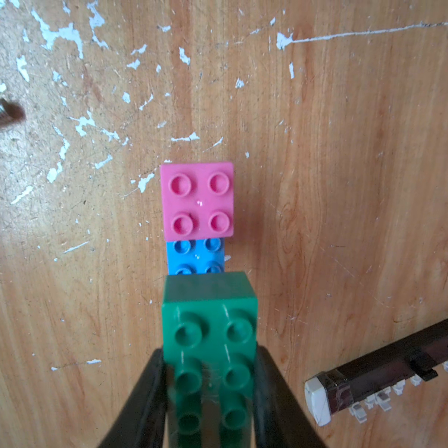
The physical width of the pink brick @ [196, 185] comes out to 3 cm.
